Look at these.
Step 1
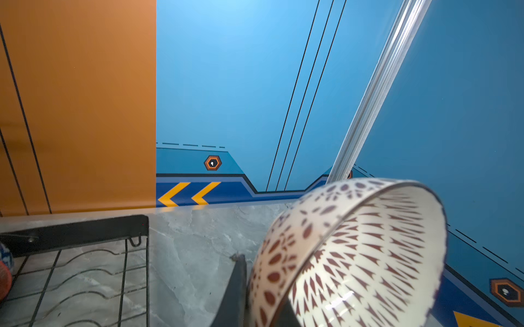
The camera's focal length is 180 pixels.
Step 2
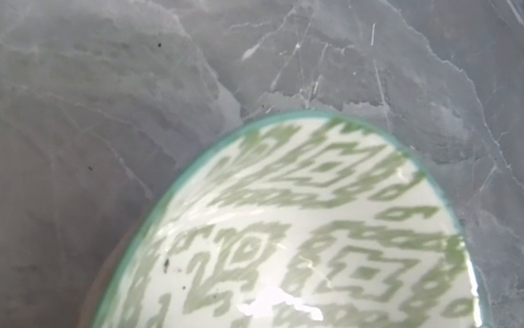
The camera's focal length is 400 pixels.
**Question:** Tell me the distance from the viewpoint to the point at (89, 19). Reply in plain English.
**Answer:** From where the picture was taken, the point at (89, 19) is about 11.9 cm away.

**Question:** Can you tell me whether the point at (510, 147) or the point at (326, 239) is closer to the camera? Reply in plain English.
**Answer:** Of the point at (326, 239) and the point at (510, 147), the one nearer the lens is the point at (326, 239).

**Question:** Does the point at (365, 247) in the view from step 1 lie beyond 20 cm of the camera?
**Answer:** nope

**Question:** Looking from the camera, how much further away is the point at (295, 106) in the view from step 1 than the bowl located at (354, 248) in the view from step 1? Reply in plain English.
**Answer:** The distance from the camera to the point at (295, 106) in the view from step 1 exceeds that to the bowl located at (354, 248) in the view from step 1 by 38.7 cm.

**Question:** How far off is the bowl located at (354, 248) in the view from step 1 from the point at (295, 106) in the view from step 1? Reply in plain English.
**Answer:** The point at (295, 106) in the view from step 1 and the bowl located at (354, 248) in the view from step 1 sit about 43.5 cm from each other.

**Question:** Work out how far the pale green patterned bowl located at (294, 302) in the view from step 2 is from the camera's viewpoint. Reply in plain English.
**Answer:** The pale green patterned bowl located at (294, 302) in the view from step 2 is at a depth of 13.2 cm.

